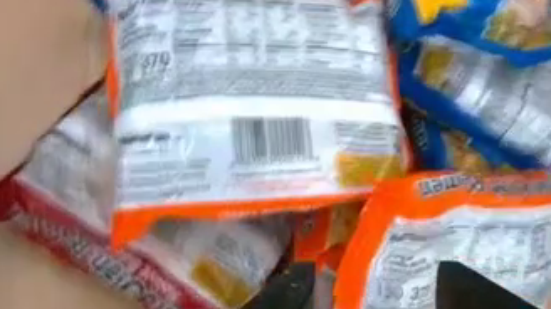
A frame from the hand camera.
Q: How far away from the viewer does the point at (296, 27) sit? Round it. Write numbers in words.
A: twenty-four centimetres
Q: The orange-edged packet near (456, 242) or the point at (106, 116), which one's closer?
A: the orange-edged packet near (456, 242)
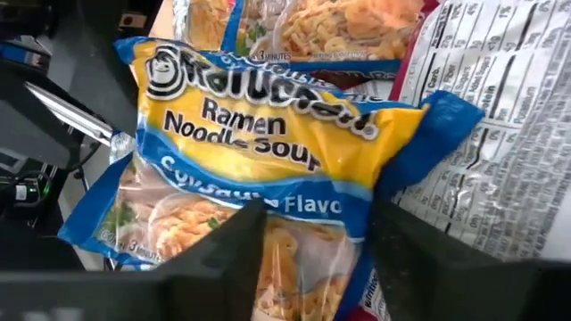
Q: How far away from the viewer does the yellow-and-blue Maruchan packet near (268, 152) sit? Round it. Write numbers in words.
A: ten centimetres
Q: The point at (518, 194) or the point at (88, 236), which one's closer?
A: the point at (518, 194)
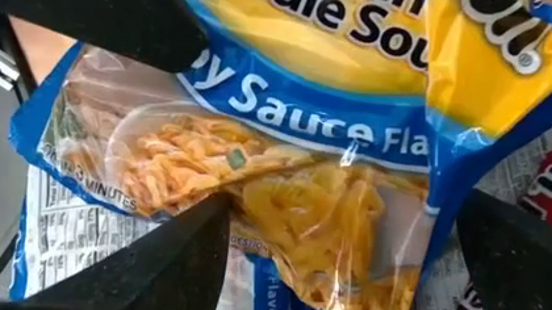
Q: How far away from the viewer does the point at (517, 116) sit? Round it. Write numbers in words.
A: seven centimetres
